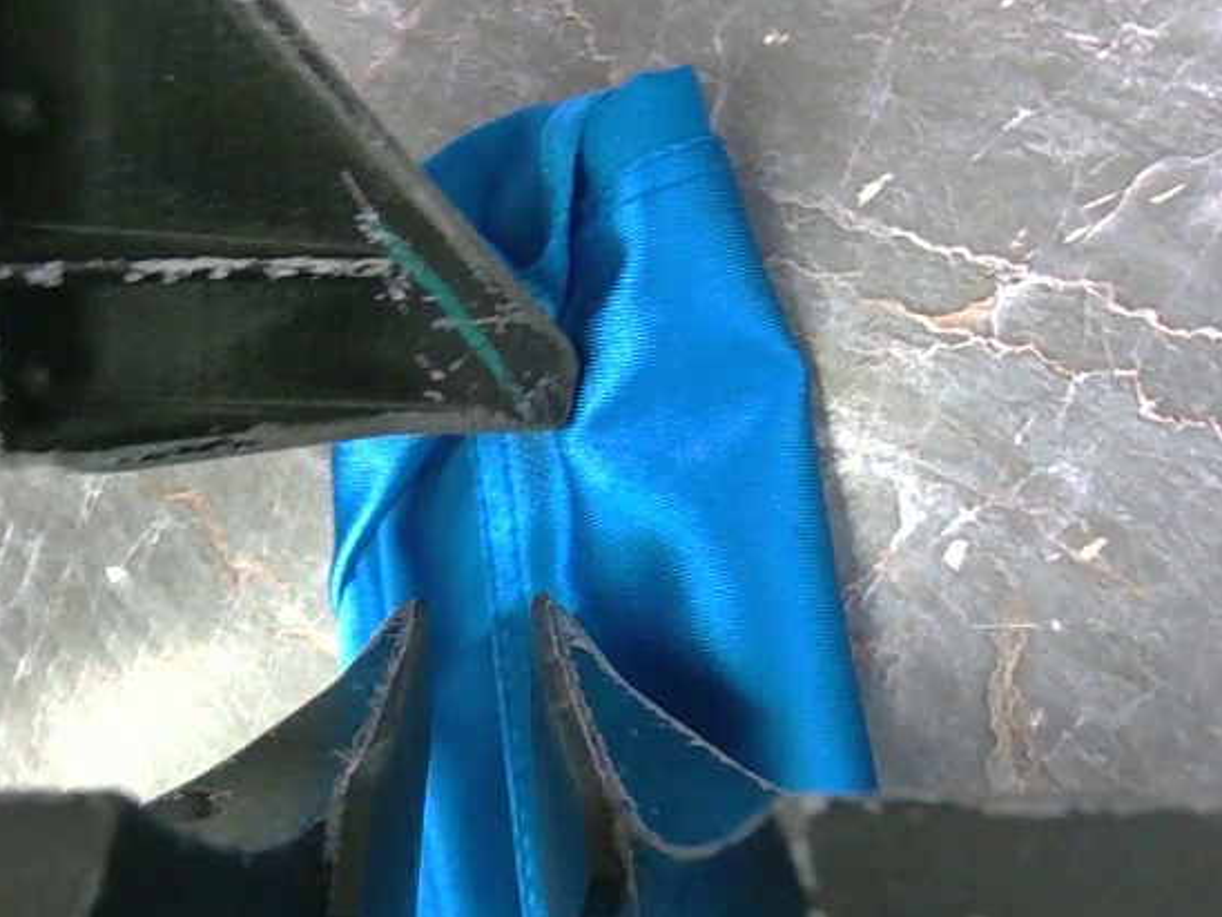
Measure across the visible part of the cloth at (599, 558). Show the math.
Real size ≈ 8.3 cm
Endpoints: (336, 602), (827, 521)
Apparent size = √((827 − 336)² + (602 − 521)²) = 498 px
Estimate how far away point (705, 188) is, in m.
0.142
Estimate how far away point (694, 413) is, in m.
0.142
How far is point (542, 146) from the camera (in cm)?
15.3
